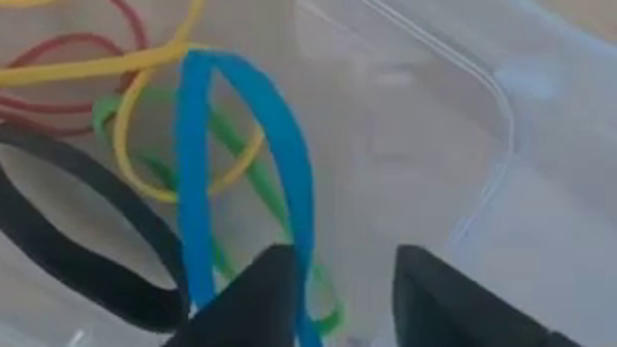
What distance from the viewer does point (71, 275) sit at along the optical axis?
136 millimetres

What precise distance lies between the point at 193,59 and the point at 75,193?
0.144 feet

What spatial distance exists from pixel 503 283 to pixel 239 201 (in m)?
0.074

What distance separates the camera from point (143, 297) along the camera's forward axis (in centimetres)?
14.1

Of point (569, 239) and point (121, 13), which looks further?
point (569, 239)

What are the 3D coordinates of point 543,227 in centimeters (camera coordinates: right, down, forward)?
(6.1, 1.4, 17.1)

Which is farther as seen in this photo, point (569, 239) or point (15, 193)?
point (569, 239)

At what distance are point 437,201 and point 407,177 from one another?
11 millimetres

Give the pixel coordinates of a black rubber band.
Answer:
[55,219]

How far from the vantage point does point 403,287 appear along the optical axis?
0.317ft

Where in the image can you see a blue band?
(243, 143)

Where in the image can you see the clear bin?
(505, 101)

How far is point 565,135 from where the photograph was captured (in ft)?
0.536

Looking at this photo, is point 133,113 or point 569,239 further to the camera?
point 569,239

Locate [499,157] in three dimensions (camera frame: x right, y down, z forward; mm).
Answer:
(47, -4, 163)

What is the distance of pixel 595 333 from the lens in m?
0.183

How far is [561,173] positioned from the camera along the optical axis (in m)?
0.167

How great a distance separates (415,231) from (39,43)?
100mm

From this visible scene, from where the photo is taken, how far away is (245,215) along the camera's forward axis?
15.8cm

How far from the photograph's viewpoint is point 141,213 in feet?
0.448
